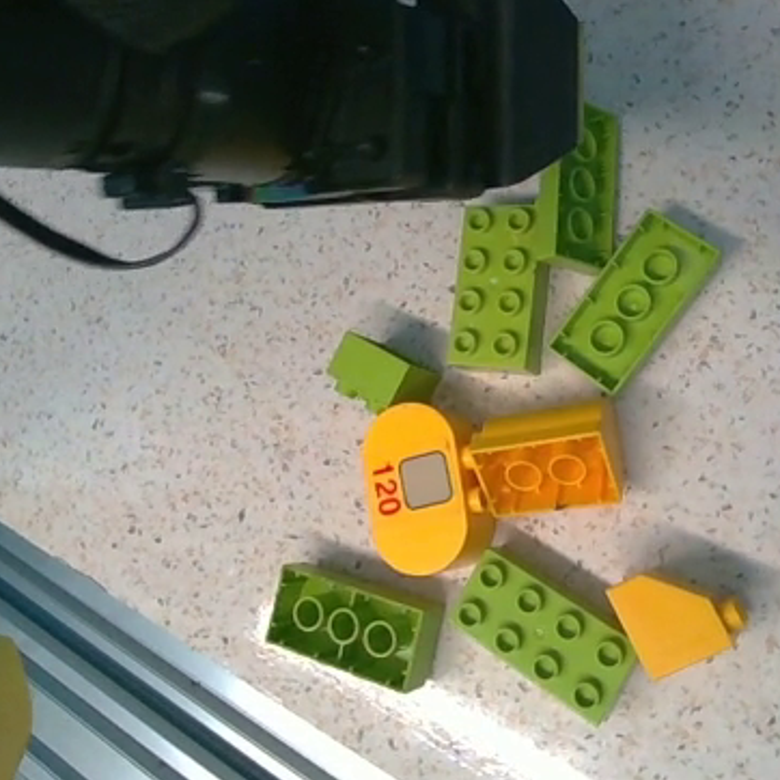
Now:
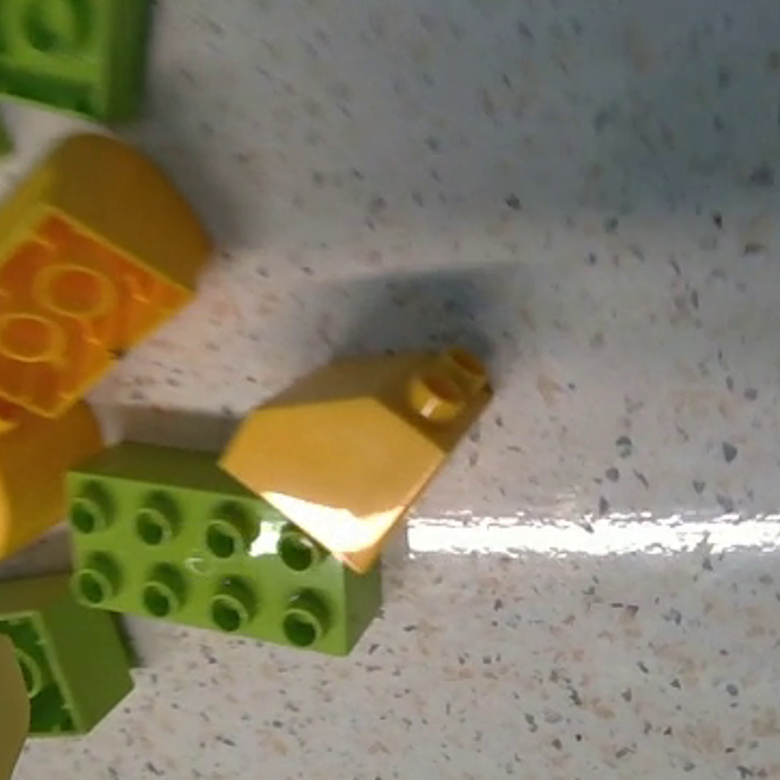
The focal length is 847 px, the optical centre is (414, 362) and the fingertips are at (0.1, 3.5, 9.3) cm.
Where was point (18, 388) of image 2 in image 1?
[493, 495]
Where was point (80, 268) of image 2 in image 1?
[579, 461]
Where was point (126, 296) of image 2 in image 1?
[585, 483]
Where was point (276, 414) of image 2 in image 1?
[652, 582]
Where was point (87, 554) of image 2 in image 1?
[468, 596]
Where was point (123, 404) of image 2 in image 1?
[517, 528]
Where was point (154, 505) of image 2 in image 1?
[535, 590]
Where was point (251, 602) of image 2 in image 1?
[560, 668]
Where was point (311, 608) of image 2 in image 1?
[597, 689]
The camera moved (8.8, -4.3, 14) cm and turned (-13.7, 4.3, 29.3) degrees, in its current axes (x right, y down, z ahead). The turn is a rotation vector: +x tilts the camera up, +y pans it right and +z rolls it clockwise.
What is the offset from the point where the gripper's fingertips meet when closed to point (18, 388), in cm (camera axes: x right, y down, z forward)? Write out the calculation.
Same point in image 1: (493, 495)
Lens distortion: small
Corrected for the turn = (493, 495) rotated by (13.7, -4.3, -29.3) degrees = (435, 260)
Parallax in x = 435 - 18 = 417 px
Pixels from centre = 435 - 414 = 21 px
Depth = (focal length · move right - pixels from centre · move ahead) / parallax = (847 · 8.8 - 21 · 14) / 417 = (7453.6 - 294) / 417 = 7159.6 / 417 = 17.2 cm
Right of the camera = (x - centre x) · depth / focal length = (18 - 414) · 17.2 / 847 = -8.0 cm
Down from the camera = (y - centre y) · depth / focal length = (388 - 362) · 17.2 / 847 = 0.5 cm
Offset = (right, down, depth) - fingertips = (-8.0, 0.5, 17.2) - (0.1, 3.5, 9.3) = (-8.1, -3.0, 7.9) cm
Between the fingers? no
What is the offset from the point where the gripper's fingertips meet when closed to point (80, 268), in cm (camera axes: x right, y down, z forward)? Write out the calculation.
Same point in image 1: (579, 461)
Lens distortion: small
Corrected for the turn = (579, 461) rotated by (13.7, -4.3, -29.3) degrees = (494, 188)
Parallax in x = 494 - 80 = 414 px
Pixels from centre = 494 - 414 = 80 px
Depth = (focal length · move right - pixels from centre · move ahead) / parallax = (847 · 8.8 - 80 · 14) / 414 = (7453.6 - 1120) / 414 = 6333.6 / 414 = 15.3 cm
Right of the camera = (x - centre x) · depth / focal length = (80 - 414) · 15.3 / 847 = -6.0 cm
Down from the camera = (y - centre y) · depth / focal length = (268 - 362) · 15.3 / 847 = -1.7 cm
Offset = (right, down, depth) - fingertips = (-6.0, -1.7, 15.3) - (0.1, 3.5, 9.3) = (-6.1, -5.2, 6.0) cm
Between the fingers? no
